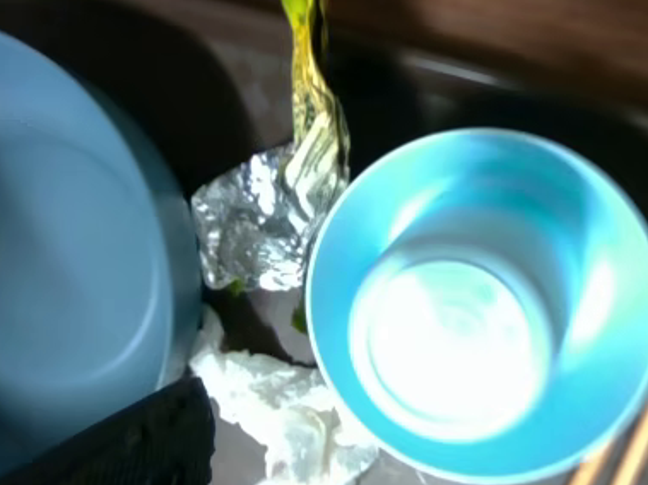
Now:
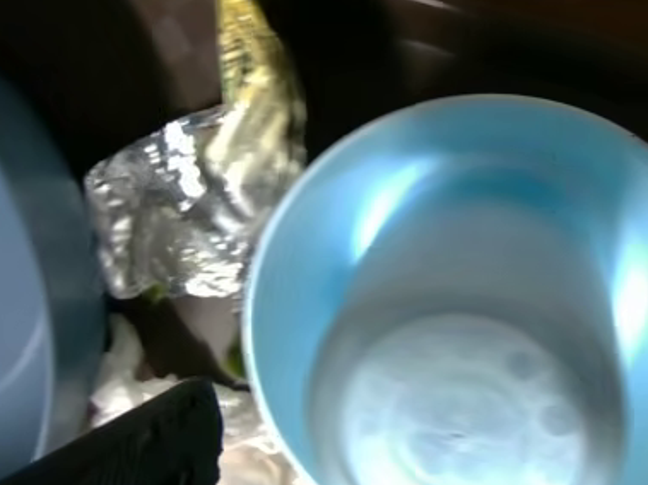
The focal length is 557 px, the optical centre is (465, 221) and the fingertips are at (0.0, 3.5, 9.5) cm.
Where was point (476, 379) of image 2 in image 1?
[458, 298]
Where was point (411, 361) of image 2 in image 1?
[419, 291]
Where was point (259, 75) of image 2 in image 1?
[319, 119]
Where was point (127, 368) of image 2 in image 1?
[215, 341]
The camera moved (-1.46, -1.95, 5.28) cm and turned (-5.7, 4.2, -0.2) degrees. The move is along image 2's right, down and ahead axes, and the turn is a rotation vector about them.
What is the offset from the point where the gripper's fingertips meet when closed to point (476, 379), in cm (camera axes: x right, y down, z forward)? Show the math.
In image 1: (458, 298)
Lens distortion: small
Corrected for the turn = (458, 298) rotated by (5.7, -4.2, 0.2) degrees = (417, 242)
Disparity in y = 242 - 379 = -137 px
Pixels from centre = 242 - 221 = 21 px
Depth = (focal length · move down - pixels from centre · move ahead) / disparity = (557 · (-1.95) - 21 · 5.28) / (-137) = (-1086.15 - 110.88) / (-137) = -1197.03 / (-137) = 8.7 cm
Right of the camera = (x - centre x) · depth / focal length = (476 - 465) · 8.7 / 557 = 0.2 cm
Down from the camera = (y - centre y) · depth / focal length = (379 - 221) · 8.7 / 557 = 2.5 cm
Offset = (right, down, depth) - fingertips = (0.2, 2.5, 8.7) - (0.0, 3.5, 9.5) = (0.2, -1.0, -0.8) cm
Between the fingers? maybe
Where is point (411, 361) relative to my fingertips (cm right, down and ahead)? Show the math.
In image 1: (419, 291)
Lens distortion: small
Corrected for the turn = (419, 291) rotated by (5.7, -4.2, 0.2) degrees = (378, 235)
Disparity in y = 235 - 361 = -126 px
Pixels from centre = 235 - 221 = 14 px
Depth = (focal length · move down - pixels from centre · move ahead) / disparity = (557 · (-1.95) - 14 · 5.28) / (-126) = (-1086.15 - 73.92) / (-126) = -1160.07 / (-126) = 9.2 cm
Right of the camera = (x - centre x) · depth / focal length = (411 - 465) · 9.2 / 557 = -0.9 cm
Down from the camera = (y - centre y) · depth / focal length = (361 - 221) · 9.2 / 557 = 2.3 cm
Offset = (right, down, depth) - fingertips = (-0.9, 2.3, 9.2) - (0.0, 3.5, 9.5) = (-0.9, -1.2, -0.3) cm
Between the fingers? maybe
